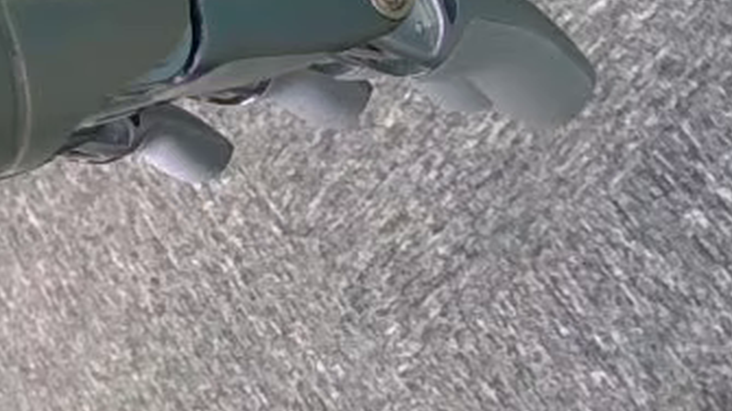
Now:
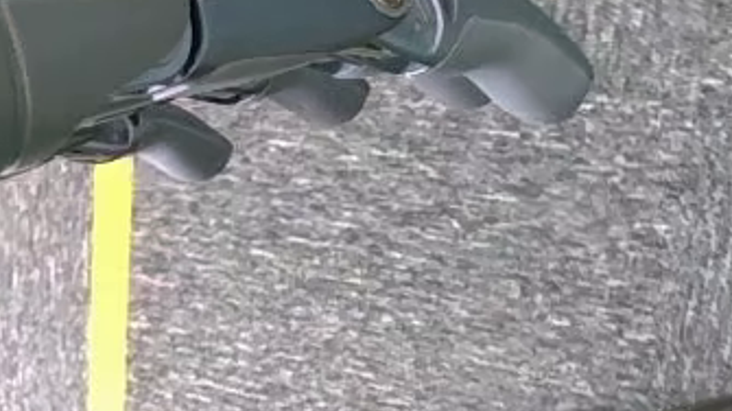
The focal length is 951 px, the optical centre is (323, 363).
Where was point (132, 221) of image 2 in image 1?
hidden
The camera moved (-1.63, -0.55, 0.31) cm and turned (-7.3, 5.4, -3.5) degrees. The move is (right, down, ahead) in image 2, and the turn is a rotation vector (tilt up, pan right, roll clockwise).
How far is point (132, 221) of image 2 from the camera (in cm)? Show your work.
Same point in image 1: hidden, so can't triangulate
Depth ~ 84.7 cm
